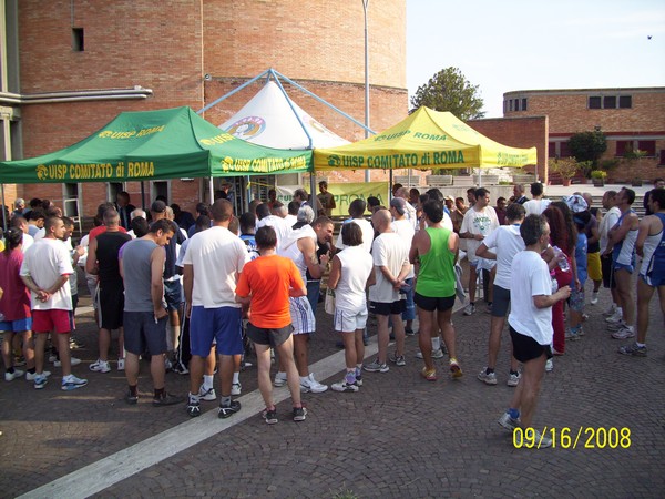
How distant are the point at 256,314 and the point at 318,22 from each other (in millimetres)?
20969

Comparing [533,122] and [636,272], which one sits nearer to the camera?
[636,272]

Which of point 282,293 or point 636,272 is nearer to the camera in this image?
point 282,293

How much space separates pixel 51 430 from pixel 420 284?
12.8 ft

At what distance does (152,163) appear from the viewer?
30.1 ft

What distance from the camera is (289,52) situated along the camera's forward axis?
23547 mm

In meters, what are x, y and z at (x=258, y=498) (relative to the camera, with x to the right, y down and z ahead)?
(-0.53, 1.79, 4.34)

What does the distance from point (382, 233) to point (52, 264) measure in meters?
3.63

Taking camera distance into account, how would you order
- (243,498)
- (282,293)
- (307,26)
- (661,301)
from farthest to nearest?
(307,26)
(661,301)
(282,293)
(243,498)

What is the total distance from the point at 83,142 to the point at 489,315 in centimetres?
745

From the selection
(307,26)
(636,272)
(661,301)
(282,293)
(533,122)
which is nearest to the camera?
(282,293)

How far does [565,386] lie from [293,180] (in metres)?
17.5

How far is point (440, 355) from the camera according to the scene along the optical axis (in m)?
7.45

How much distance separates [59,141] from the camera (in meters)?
22.1

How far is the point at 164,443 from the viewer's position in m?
5.28

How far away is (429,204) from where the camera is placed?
6.57m

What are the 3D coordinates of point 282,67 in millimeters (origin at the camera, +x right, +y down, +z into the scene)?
(-1954, -7066, 23453)

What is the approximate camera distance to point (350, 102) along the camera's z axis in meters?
25.0

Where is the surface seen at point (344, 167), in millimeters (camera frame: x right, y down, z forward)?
(221, -1546, 11484)

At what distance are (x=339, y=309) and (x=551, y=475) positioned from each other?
2.57 m

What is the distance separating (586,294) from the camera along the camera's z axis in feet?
36.0

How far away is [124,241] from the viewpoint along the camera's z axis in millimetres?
6766

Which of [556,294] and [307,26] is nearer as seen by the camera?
[556,294]
